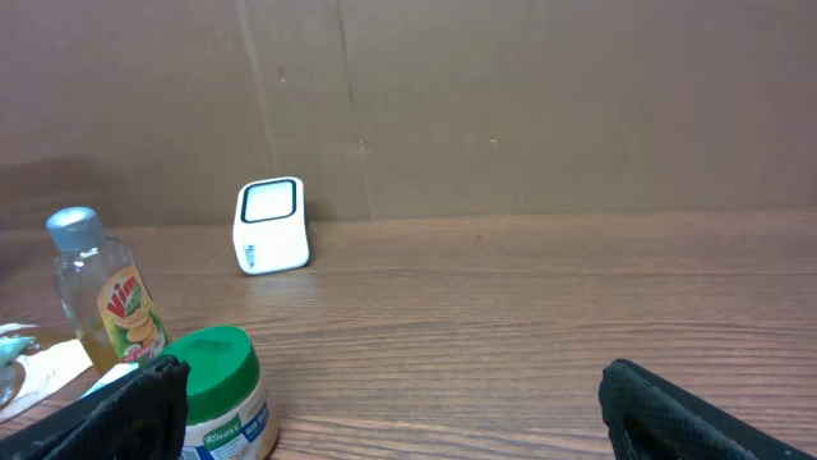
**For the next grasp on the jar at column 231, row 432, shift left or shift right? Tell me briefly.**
Left, that's it.

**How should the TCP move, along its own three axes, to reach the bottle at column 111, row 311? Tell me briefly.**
Go 23.3cm left, 12.3cm down and 19.4cm forward.

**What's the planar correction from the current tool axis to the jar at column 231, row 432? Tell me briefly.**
Shift 10.9cm left and 15.2cm down.

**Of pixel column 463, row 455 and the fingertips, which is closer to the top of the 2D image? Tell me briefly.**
The fingertips are nearer the top of the 2D image than pixel column 463, row 455.

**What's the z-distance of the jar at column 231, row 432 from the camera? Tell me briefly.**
The jar at column 231, row 432 sits about 25.8cm away.

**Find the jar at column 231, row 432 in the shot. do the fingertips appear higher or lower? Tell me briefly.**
The fingertips are higher in the shot.

